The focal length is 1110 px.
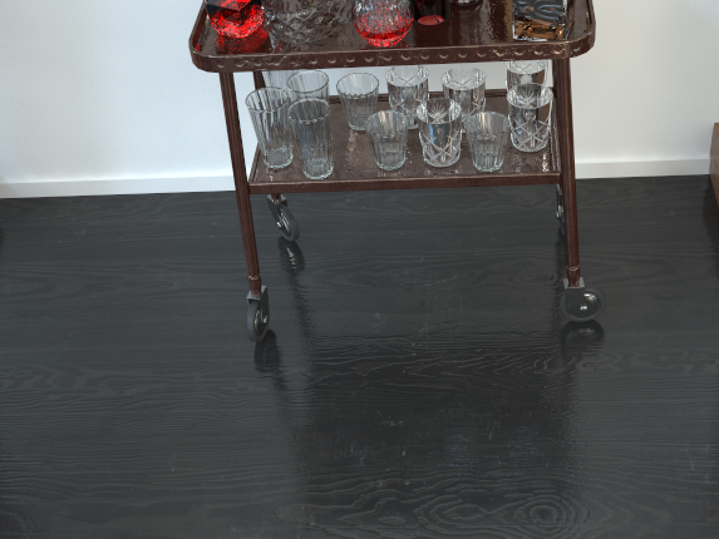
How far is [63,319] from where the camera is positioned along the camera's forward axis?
2.68 metres

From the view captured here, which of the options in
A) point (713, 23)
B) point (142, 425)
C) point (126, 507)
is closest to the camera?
point (126, 507)

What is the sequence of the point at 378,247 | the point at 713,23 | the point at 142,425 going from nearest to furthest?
the point at 142,425 → the point at 713,23 → the point at 378,247

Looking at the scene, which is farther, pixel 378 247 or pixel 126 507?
pixel 378 247

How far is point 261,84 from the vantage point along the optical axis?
2.50 metres

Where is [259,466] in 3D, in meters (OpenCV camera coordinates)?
(-0.20, 0.40, 2.27)

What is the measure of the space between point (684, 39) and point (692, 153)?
337 mm

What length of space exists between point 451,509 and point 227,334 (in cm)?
72

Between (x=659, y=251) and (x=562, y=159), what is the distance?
1.84 ft

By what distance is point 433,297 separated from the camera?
2591 millimetres

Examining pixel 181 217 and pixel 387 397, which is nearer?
pixel 387 397

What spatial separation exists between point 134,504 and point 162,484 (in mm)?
67

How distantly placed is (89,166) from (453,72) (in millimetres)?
1110

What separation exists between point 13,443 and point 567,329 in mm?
1220

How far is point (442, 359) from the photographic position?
8.01 ft

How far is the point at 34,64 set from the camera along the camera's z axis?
2.78 m

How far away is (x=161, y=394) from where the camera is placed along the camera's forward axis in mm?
2458

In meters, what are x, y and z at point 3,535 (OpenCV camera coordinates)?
(-0.69, 0.52, 2.22)

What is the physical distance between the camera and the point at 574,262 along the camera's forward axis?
2356 millimetres

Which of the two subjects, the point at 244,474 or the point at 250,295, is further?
the point at 250,295

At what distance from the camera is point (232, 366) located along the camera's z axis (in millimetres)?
2496

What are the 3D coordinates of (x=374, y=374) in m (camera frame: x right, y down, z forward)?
(0.03, 0.23, 2.43)

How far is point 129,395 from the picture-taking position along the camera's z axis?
246 centimetres
